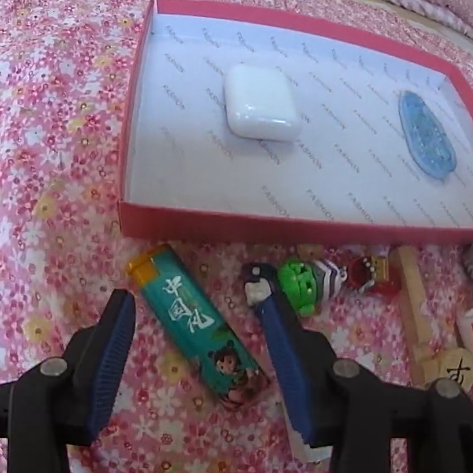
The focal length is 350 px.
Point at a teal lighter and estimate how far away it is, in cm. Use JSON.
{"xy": [201, 327], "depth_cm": 13.9}
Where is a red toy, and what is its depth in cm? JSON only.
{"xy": [374, 273], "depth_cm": 15.2}
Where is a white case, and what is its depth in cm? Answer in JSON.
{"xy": [258, 101], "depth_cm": 19.0}
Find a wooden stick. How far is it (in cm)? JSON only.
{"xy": [419, 316], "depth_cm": 15.0}
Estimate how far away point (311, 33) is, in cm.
24.3
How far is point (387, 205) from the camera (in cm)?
19.2
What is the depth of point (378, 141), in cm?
21.7
